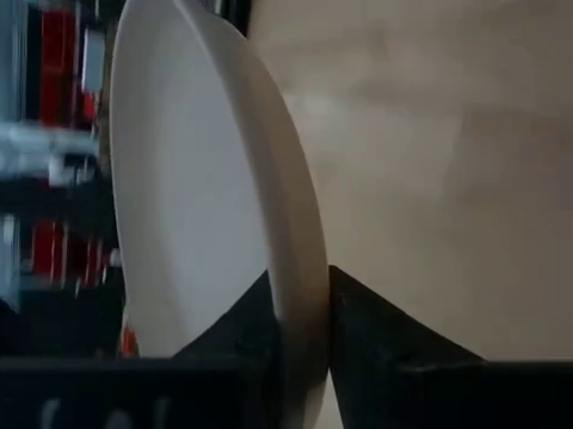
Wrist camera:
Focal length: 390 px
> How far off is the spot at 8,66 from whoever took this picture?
Estimated at 3.509 metres.
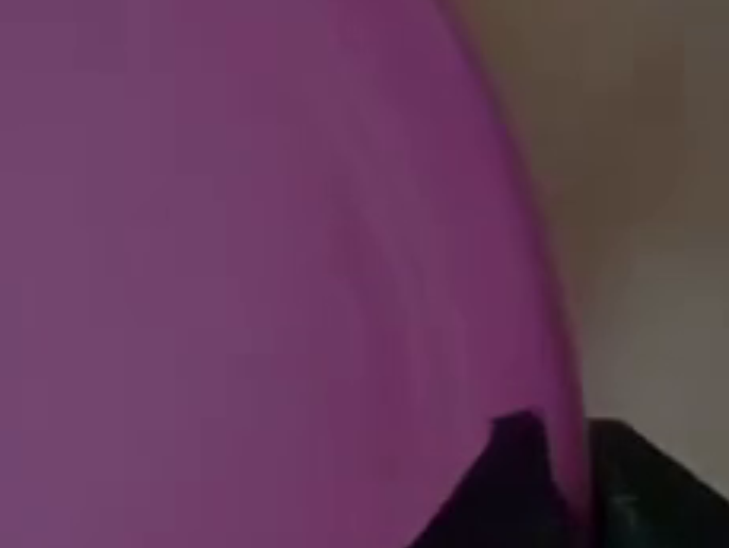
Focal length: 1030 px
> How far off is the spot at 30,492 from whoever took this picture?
Estimated at 0.165 metres.
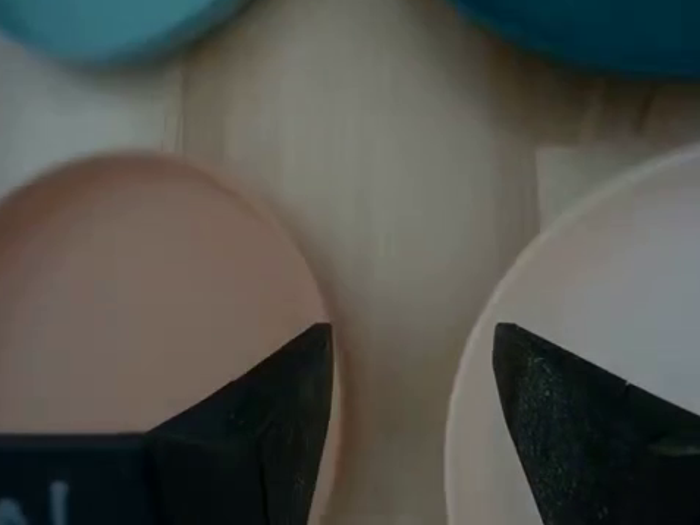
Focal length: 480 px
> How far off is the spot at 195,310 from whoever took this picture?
Estimated at 0.183 metres.
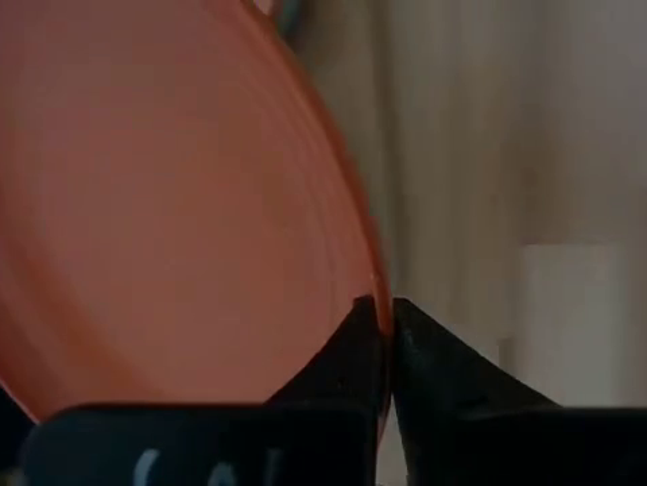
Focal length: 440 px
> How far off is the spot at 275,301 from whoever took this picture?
Estimated at 0.135 metres.
